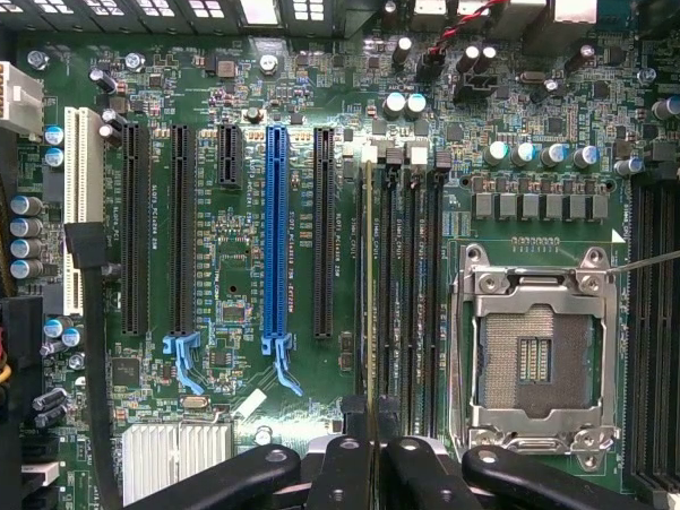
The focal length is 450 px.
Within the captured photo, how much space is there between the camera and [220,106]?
7.86 inches

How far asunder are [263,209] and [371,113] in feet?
0.213

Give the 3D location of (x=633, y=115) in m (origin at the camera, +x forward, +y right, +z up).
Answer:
(0.203, 0.135, 0.064)

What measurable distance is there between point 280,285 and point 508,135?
4.84 inches

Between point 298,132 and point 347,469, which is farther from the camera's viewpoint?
point 298,132

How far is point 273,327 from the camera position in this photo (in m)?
0.191

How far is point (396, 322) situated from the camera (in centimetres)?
19.9

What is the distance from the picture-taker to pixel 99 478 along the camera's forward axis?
191mm

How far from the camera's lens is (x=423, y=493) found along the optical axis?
8.5 cm

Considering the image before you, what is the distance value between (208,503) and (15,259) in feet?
0.544

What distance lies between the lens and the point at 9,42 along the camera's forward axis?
19.6cm

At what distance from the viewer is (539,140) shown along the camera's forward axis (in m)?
0.202

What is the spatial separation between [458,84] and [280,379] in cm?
14.8

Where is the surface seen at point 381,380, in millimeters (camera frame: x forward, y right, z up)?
(198, 19, -56)

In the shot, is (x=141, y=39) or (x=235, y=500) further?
(x=141, y=39)

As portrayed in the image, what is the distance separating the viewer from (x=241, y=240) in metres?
0.199

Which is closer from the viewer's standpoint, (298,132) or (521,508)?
(521,508)

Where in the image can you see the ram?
(370, 282)
